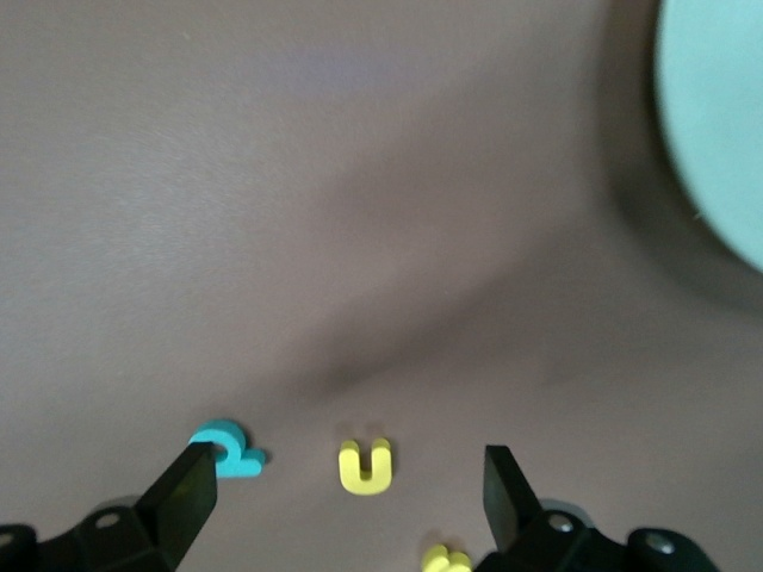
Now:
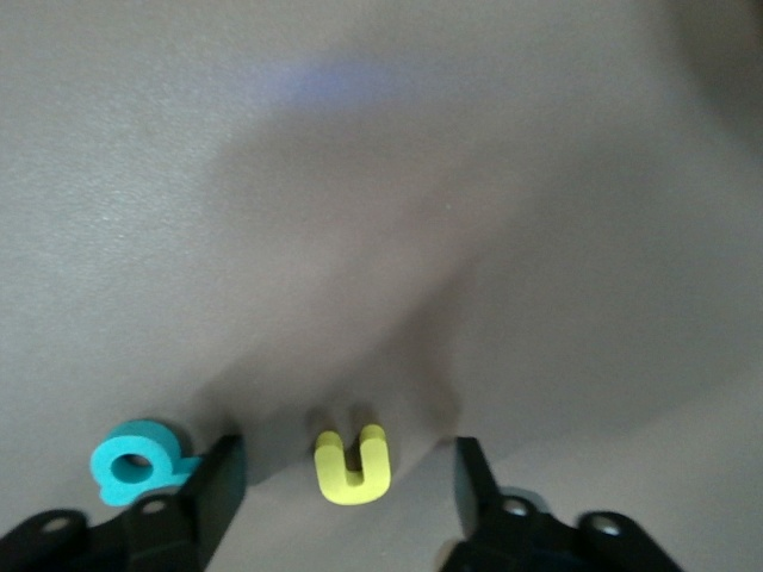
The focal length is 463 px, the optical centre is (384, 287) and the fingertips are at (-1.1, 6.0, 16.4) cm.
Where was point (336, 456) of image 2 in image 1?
[354, 458]
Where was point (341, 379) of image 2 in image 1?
[362, 403]
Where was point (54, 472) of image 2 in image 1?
[160, 451]
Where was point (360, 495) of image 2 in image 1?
[369, 488]
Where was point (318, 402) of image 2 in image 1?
[345, 418]
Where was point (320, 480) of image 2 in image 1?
[341, 475]
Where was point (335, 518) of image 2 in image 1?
[348, 506]
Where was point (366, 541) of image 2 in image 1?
[370, 524]
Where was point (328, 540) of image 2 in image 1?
[342, 521]
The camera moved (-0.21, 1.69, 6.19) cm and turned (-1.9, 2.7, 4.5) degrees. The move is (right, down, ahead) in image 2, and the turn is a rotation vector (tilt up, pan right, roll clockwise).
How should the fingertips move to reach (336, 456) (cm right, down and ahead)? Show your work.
Same point in image 1: (354, 458)
Lens distortion: small, but the shift is too small to rely on once the turn is undone
Depth: about 14.5 cm
Right of the camera = (x - centre x) * depth / focal length = (336 - 384) * 14.5 / 463 = -1.5 cm
Down from the camera = (y - centre y) * depth / focal length = (456 - 287) * 14.5 / 463 = 5.3 cm
Offset = (right, down, depth) - fingertips = (-1.5, 5.3, 14.5) - (-1.1, 6.0, 16.4) = (-0.4, -0.7, -1.9) cm
Between the fingers? yes
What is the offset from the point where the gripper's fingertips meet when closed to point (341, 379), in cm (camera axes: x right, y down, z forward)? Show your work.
Same point in image 1: (362, 403)
Lens distortion: small
Corrected for the turn = (362, 403) rotated by (1.9, -2.7, -4.5) degrees = (349, 389)
Disparity in y = 389 - 379 = 10 px
Pixels from centre = 389 - 287 = 102 px
Depth = (focal length * move down - pixels from centre * move ahead) / disparity = (463 * 1.69 - 102 * 6.19) / 10 = (782.47 - 631.38) / 10 = 151.09 / 10 = 15.1 cm
Right of the camera = (x - centre x) * depth / focal length = (341 - 384) * 15.1 / 463 = -1.4 cm
Down from the camera = (y - centre y) * depth / focal length = (379 - 287) * 15.1 / 463 = 3.0 cm
Offset = (right, down, depth) - fingertips = (-1.4, 3.0, 15.1) - (-1.1, 6.0, 16.4) = (-0.3, -3.0, -1.3) cm
Between the fingers? no
